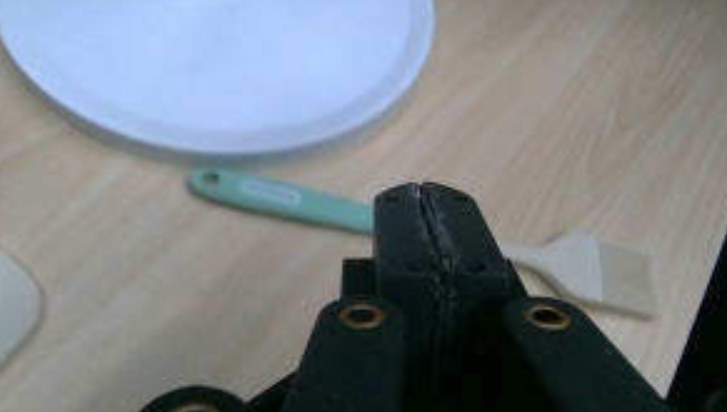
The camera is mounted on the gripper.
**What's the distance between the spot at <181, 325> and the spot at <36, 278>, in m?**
0.054 metres

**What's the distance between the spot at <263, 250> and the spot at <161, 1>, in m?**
0.133 metres

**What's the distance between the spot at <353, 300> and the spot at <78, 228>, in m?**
0.168 metres

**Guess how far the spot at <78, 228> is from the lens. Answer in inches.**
8.1 inches

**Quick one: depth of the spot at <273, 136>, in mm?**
229 millimetres

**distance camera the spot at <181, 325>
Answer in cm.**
19.6 centimetres

